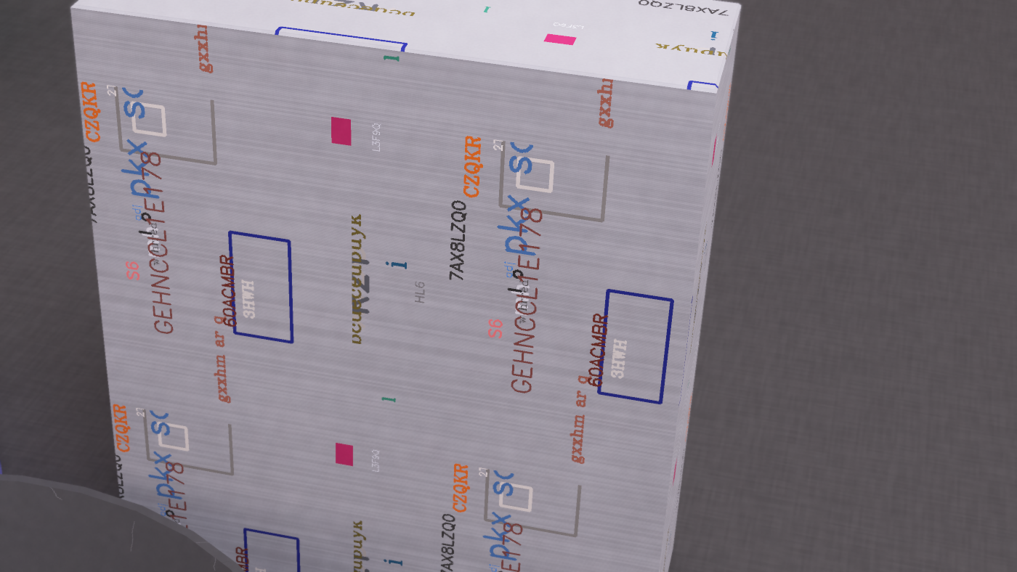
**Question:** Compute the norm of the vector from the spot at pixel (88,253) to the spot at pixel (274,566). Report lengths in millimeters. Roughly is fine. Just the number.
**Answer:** 242

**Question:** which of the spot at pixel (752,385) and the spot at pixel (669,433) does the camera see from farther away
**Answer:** spot at pixel (752,385)

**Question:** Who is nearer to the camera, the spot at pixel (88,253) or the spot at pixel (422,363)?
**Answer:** spot at pixel (422,363)

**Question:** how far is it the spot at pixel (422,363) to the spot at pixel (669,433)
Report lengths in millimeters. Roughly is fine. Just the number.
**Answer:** 74

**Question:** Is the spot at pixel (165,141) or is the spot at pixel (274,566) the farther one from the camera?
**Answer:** spot at pixel (274,566)

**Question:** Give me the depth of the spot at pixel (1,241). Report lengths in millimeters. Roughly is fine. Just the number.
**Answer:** 727

